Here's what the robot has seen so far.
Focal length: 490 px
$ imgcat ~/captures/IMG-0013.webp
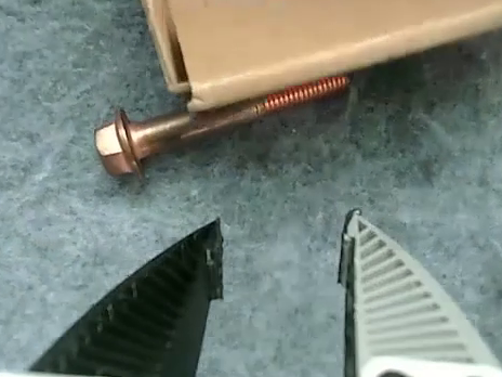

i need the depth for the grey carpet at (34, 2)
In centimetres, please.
13.8
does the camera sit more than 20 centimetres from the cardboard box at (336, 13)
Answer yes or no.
no
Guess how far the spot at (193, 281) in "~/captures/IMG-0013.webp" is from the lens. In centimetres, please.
11.1
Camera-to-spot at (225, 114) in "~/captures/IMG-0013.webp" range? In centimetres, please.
14.1
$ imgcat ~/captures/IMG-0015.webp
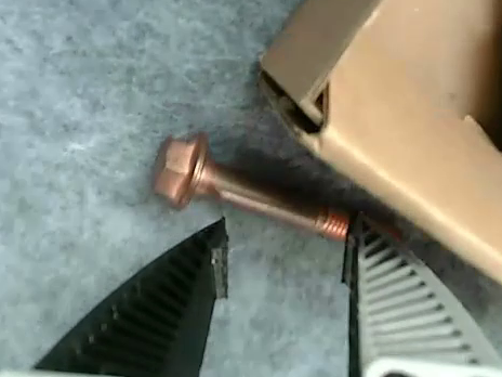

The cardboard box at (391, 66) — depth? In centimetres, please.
12.4
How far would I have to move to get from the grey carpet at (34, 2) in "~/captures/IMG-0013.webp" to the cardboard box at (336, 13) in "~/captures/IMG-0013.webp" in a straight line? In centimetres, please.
8.7
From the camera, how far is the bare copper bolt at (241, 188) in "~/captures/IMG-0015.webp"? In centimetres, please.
13.1
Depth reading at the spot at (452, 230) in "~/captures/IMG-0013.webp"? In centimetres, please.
16.1
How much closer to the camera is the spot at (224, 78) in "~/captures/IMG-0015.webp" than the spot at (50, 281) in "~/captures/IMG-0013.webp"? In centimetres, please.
2.5
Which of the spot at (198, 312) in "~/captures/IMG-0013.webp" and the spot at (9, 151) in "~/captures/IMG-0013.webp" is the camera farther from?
spot at (9, 151) in "~/captures/IMG-0013.webp"
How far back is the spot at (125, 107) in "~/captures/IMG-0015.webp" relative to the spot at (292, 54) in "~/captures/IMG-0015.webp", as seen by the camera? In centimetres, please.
2.4
